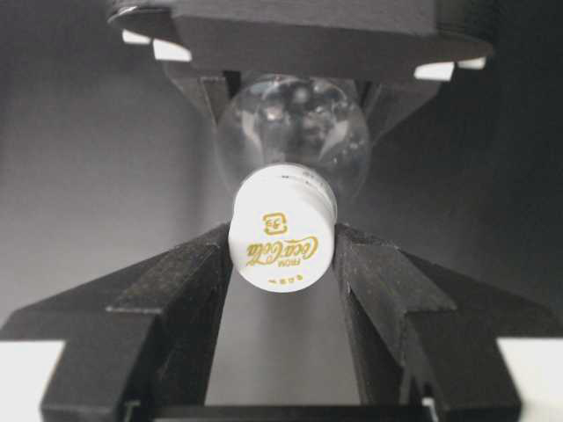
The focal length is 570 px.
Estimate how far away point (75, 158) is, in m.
0.369
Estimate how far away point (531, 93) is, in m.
0.338
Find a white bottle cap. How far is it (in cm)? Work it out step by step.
Location: (284, 215)
Edge pixels: (277, 291), (287, 164)
Size in pixels = sqrt((287 - 277)^2 + (291 - 164)^2) = 127 px
Actual size: about 4.0 cm
Depth = focal length * actual size / size in pixels = 570 * 4.0 / 127 = 18.0 cm
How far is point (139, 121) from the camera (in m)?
0.357
